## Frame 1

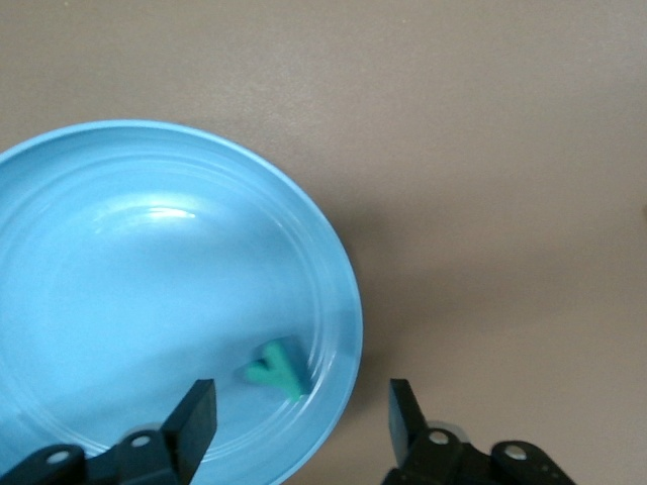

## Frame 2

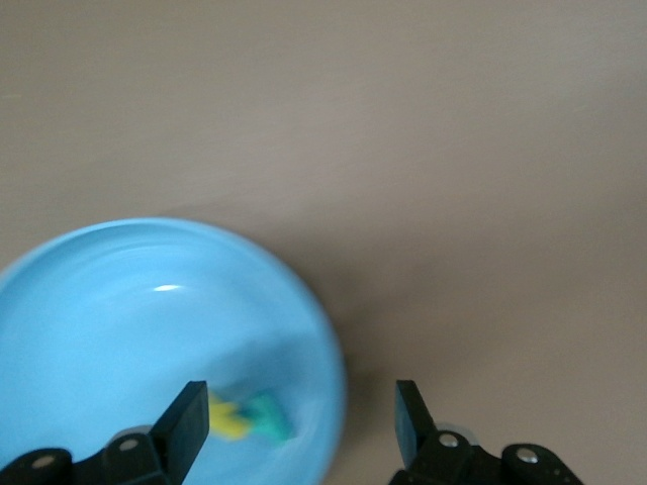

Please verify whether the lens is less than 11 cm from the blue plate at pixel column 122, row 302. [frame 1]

No

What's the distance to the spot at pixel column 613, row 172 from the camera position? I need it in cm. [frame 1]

22 cm

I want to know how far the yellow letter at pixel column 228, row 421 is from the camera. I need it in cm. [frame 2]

22 cm

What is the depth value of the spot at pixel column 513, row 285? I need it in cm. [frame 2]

25 cm

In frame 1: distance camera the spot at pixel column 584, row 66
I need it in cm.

21 cm

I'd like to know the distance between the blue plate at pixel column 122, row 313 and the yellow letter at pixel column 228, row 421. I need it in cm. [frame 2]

8 cm

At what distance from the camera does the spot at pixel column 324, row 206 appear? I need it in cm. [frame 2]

23 cm

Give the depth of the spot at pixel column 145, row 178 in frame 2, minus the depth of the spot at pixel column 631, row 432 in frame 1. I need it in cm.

-4 cm

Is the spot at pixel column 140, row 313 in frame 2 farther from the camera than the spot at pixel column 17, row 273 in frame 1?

Yes

